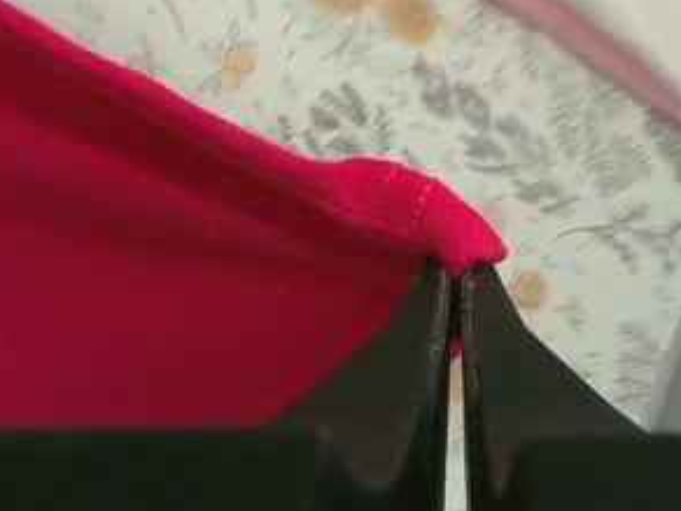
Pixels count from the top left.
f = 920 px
Tell me the distance from the viewpoint to the spot at pixel (605,115).
Options: 28.9 cm | 119.3 cm | 46.4 cm | 74.4 cm
46.4 cm
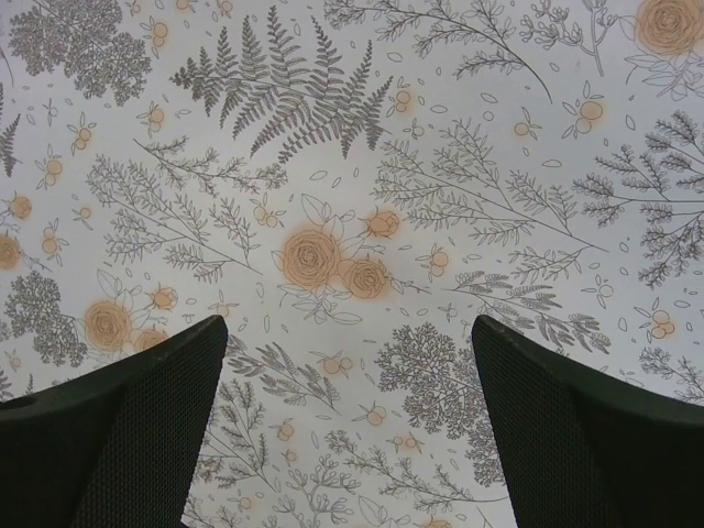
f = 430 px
Tell me the distance from the viewpoint to the spot at pixel (663,402).
Options: 4.3 cm | 7.7 cm
7.7 cm
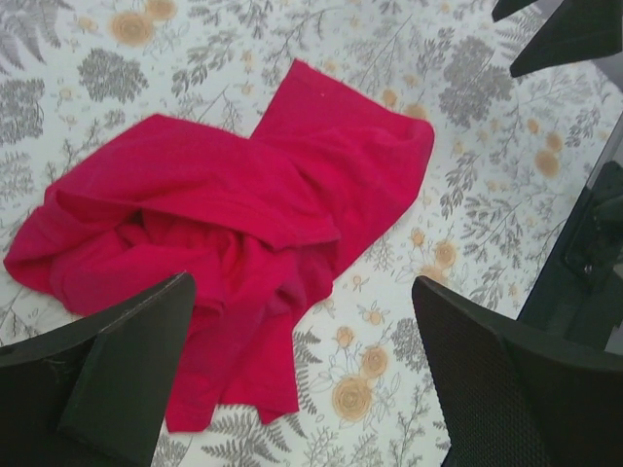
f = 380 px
Tell me the distance from the viewpoint to the spot at pixel (37,307).
Options: 30.4 cm | 44.2 cm
30.4 cm
